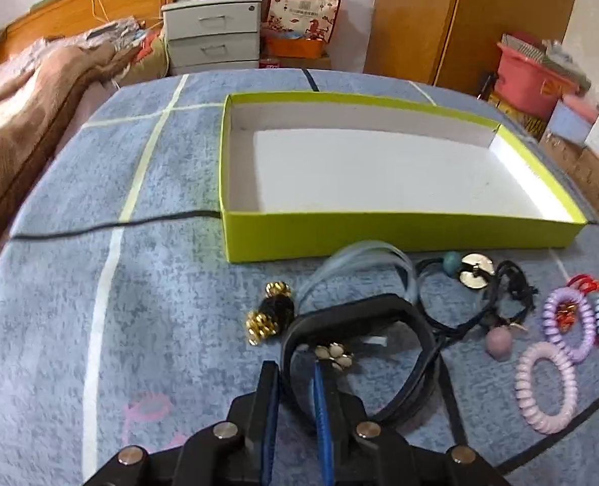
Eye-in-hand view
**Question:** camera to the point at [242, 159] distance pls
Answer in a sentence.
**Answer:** The point at [242, 159] is at a depth of 21.4 centimeters.

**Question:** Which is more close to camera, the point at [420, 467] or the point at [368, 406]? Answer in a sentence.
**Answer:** Of the two, the point at [420, 467] and the point at [368, 406], the one nearest the camera is the point at [420, 467].

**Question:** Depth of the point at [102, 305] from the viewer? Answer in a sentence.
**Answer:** The depth of the point at [102, 305] is 12.9 centimeters.

